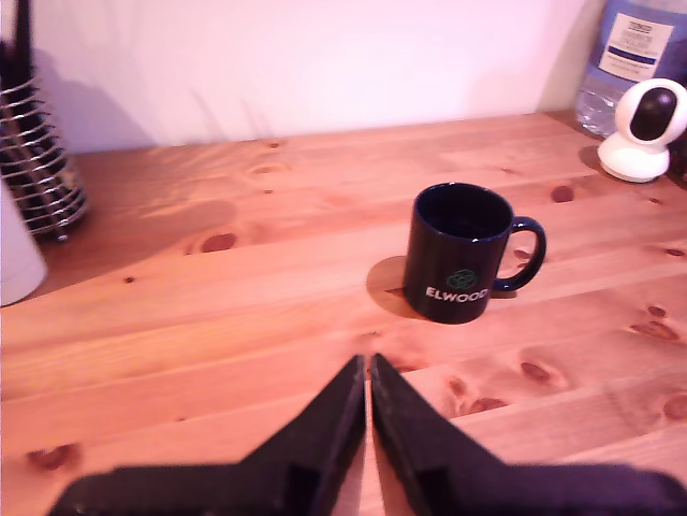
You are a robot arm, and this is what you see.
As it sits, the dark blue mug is 0.097 m tall.
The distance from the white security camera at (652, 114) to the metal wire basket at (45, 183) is 0.649 m.
